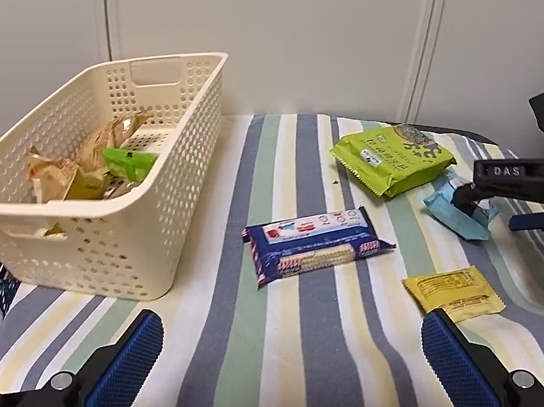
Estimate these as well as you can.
Query: When the cream perforated basket at 167,214 is dragged toward the photo's centre, which side of it leads, right or left?
Result: right
Query: Which side of the frame should the arm head for if it wants to touch the cream perforated basket at 167,214: left or right?
Result: left
Query: If the dark blue biscuit pack and the small yellow packet at 453,291 exchange spots in this image, where does the dark blue biscuit pack sit relative to the small yellow packet at 453,291, left or right?
Result: right
Query: If a line-scan sensor read this frame column by column starting from the left edge, which would it capture first, the dark blue biscuit pack or the small yellow packet at 453,291?
Result: the dark blue biscuit pack
